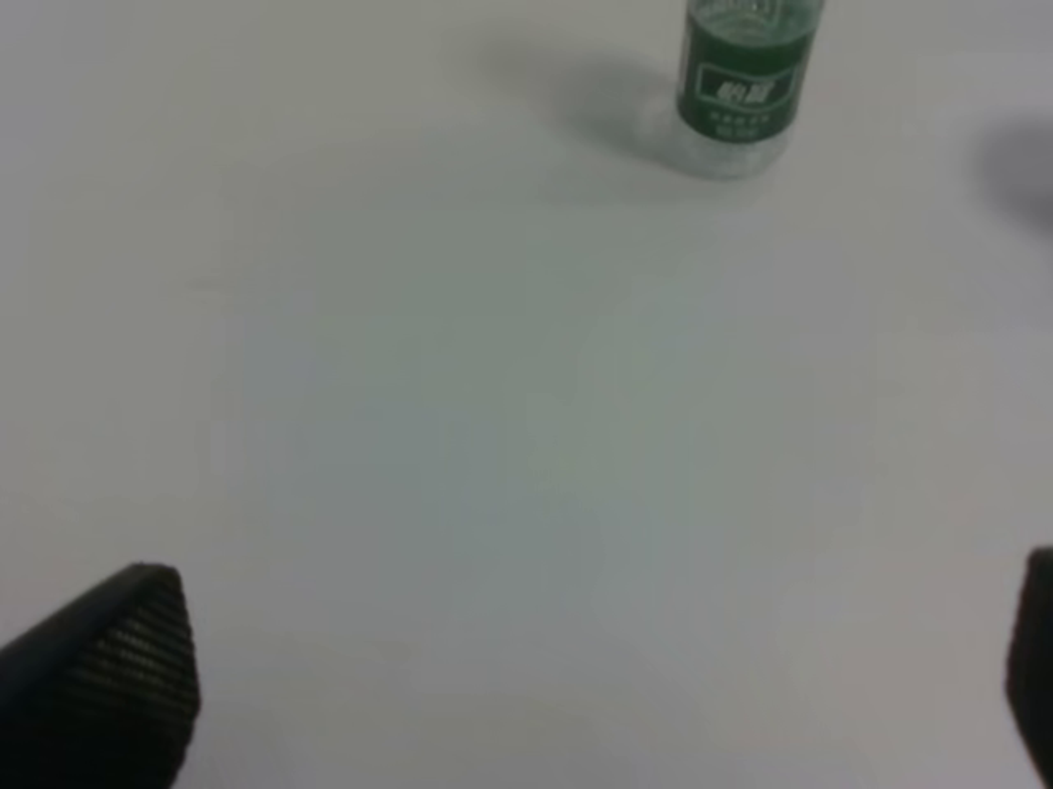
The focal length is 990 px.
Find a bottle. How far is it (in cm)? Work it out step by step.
Position in the image: (747, 48)
Endpoints: (679, 76), (798, 93)
Size in pixels = sqrt((798 - 679)^2 + (93 - 76)^2) = 120 px
True size ≈ 5.2 cm
Distance = focal length * true size / size in pixels = 990 * 5.2 / 120 = 42.9 cm
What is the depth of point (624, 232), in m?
0.450
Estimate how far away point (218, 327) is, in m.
0.414
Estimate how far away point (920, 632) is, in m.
0.120
